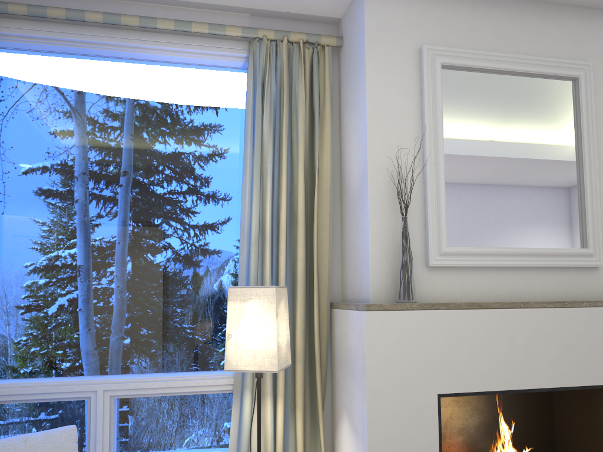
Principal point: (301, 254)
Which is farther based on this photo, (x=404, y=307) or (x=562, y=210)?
(x=562, y=210)

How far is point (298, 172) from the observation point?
7.79ft

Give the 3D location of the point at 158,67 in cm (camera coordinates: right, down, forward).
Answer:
(-67, -88, 245)

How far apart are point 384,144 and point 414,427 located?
1134 mm

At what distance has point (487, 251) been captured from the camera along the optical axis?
2.19m

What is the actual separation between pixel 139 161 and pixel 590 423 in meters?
2.40

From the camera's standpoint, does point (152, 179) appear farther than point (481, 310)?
Yes

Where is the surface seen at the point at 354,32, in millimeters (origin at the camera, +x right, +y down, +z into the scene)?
(235, -988, 2327)

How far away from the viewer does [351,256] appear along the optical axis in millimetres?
2335

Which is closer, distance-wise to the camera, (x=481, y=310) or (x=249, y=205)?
(x=481, y=310)

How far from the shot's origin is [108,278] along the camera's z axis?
2323mm

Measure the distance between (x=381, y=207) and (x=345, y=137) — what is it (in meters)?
0.47

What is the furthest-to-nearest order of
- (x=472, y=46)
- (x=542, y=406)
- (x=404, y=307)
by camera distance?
(x=542, y=406) > (x=472, y=46) > (x=404, y=307)

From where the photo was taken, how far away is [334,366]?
7.77 feet

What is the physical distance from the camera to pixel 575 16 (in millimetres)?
2428

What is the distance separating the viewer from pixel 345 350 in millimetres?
2215

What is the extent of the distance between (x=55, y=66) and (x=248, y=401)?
172 centimetres

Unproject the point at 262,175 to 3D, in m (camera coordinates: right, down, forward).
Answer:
(-0.18, -0.36, 2.37)

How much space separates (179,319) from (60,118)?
1.05m

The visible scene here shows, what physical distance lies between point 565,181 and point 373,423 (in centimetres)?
138

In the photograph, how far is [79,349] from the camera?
228 centimetres

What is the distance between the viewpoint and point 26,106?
2.31 meters

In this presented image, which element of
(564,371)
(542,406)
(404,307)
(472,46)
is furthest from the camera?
(542,406)
